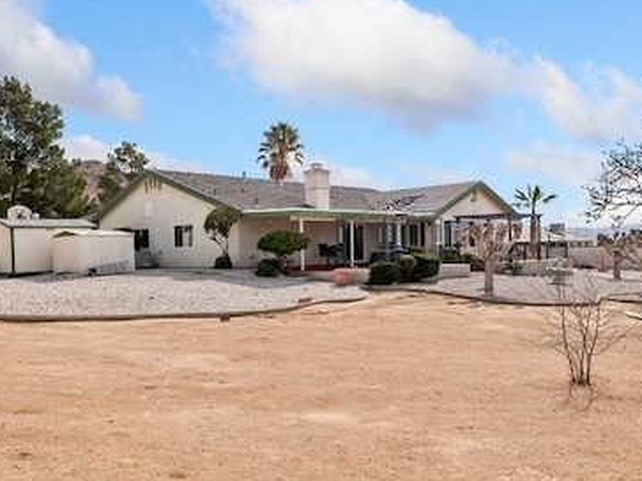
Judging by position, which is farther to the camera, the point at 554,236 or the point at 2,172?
the point at 554,236

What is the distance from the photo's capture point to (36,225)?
2988cm

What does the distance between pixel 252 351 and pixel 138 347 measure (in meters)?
1.96

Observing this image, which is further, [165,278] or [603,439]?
[165,278]

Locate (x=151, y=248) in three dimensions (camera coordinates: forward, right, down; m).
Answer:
(34.21, -7.92, 0.34)

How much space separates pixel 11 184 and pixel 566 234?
119 ft

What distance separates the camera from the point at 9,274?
28996 millimetres

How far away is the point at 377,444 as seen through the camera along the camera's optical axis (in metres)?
6.87

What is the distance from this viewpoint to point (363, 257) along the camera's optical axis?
3525 cm

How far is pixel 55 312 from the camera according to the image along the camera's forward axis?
680 inches

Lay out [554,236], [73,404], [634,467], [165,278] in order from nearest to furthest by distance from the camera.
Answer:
[634,467] < [73,404] < [165,278] < [554,236]

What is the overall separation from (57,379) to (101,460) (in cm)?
381

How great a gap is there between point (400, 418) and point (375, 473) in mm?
1919

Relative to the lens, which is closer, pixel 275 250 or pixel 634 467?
pixel 634 467

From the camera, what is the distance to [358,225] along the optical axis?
3542 cm

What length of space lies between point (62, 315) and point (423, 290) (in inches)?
489

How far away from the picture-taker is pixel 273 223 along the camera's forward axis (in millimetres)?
31914

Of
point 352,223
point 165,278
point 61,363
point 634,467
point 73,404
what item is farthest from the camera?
point 352,223

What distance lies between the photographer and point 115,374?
10.1 m

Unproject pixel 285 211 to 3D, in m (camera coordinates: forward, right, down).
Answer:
(29.49, -1.43, -1.20)

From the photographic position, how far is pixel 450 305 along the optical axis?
70.1 ft

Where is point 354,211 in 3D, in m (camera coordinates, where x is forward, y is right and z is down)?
(32.29, 1.48, -1.31)

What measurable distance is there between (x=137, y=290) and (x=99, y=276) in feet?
20.3
